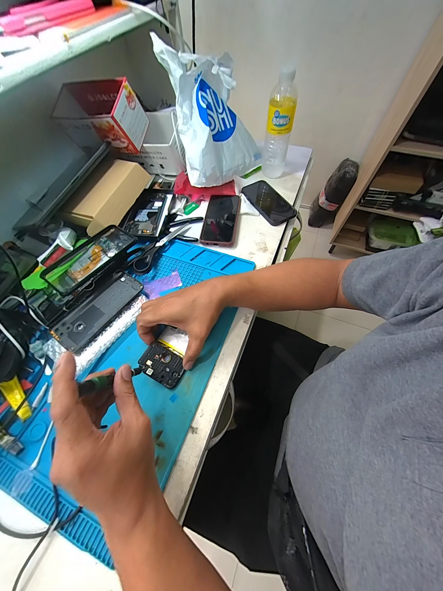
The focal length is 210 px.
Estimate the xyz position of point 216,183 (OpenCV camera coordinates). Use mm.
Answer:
(-14, -291, 547)

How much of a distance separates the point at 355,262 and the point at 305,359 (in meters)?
0.26

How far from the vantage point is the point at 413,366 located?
0.738ft

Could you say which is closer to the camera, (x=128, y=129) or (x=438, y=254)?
(x=438, y=254)

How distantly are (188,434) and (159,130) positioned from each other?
727mm

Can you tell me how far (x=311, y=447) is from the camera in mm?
289

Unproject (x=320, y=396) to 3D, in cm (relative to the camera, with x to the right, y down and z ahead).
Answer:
(14.7, 14.9, 31.1)

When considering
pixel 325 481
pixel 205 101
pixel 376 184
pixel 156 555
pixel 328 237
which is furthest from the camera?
pixel 328 237

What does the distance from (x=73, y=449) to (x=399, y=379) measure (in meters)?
0.33

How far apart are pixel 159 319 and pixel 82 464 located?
17.7 centimetres

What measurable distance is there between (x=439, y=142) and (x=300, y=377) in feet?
3.21

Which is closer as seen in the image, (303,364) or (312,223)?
(303,364)

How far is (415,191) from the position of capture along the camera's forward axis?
2.974 feet

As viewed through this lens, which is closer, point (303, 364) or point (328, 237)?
point (303, 364)

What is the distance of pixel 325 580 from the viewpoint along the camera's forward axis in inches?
11.43

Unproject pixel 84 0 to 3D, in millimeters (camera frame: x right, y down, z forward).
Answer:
(-272, -583, 416)

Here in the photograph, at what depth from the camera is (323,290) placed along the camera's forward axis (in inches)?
14.25

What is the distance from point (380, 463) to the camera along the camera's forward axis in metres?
0.21

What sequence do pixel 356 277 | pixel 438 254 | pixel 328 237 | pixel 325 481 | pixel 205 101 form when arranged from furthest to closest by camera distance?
pixel 328 237 > pixel 205 101 > pixel 356 277 > pixel 325 481 > pixel 438 254

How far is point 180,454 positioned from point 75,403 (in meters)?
0.18

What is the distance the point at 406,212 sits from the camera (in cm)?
98.5

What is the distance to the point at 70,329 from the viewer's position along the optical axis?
0.37 m

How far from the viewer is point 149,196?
1.812 feet
